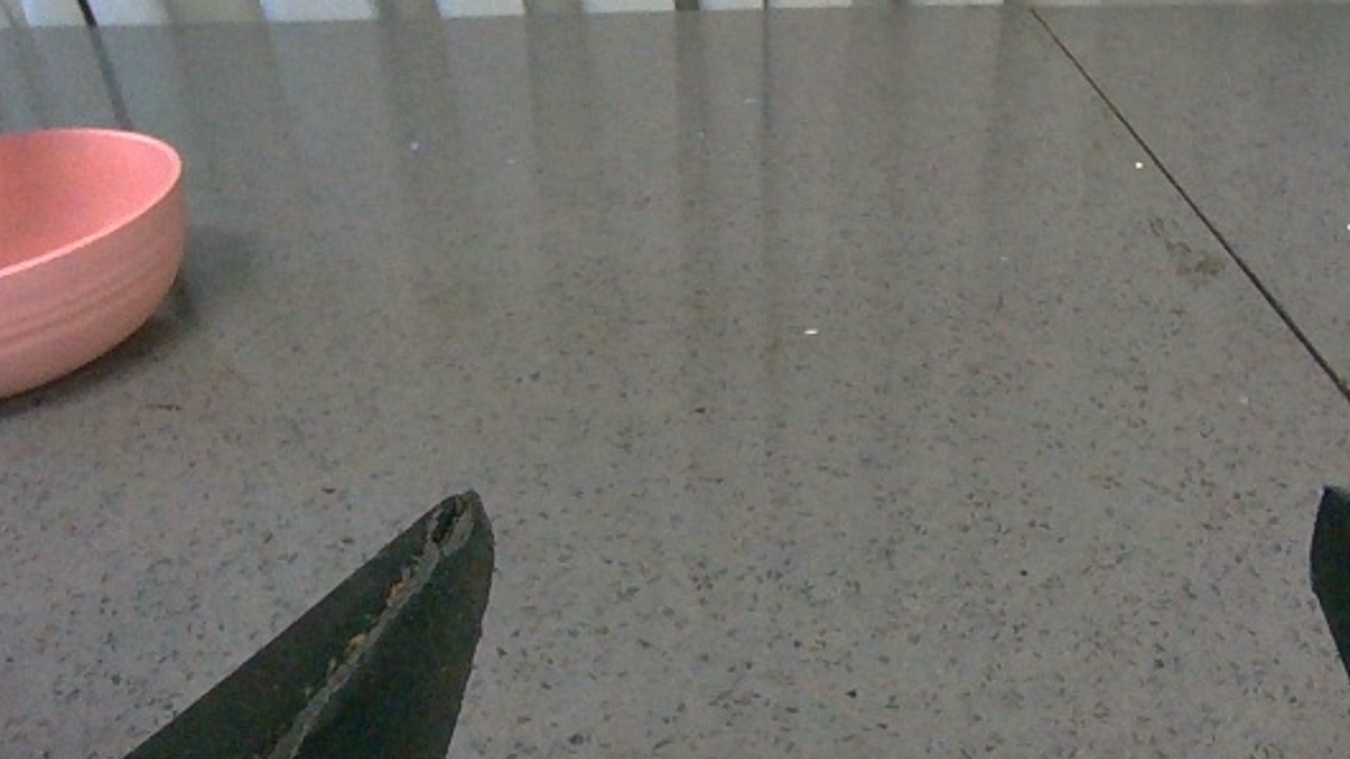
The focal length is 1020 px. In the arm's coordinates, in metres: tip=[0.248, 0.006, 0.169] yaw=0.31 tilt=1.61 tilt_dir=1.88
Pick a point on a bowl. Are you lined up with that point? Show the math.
Bowl: at (49, 263)
Where the gripper would land if it went straight down: below the image
Offset right in the image: about -0.233 m
Offset up in the image: about 0.191 m
Image right, in the arm's axes = (cos(yaw), sin(yaw)) = (cos(0.31), sin(0.31)) = (0.952, 0.305)
Image up, in the arm's axes = (-sin(yaw), cos(yaw)) = (-0.305, 0.952)
Move = offset right * image right + offset up * image up = -0.233 * (0.952, 0.305) + 0.191 * (-0.305, 0.952) = (-0.280, 0.111) m
New position = tip + move = (0.248, 0.006) + (-0.280, 0.111) = (-0.032, 0.117) m
Distance to move = sqrt((-0.280)^2 + 0.111^2) = 0.301 m
Lined up (within 0.02 m)? 0.301 >= 0.02, so no
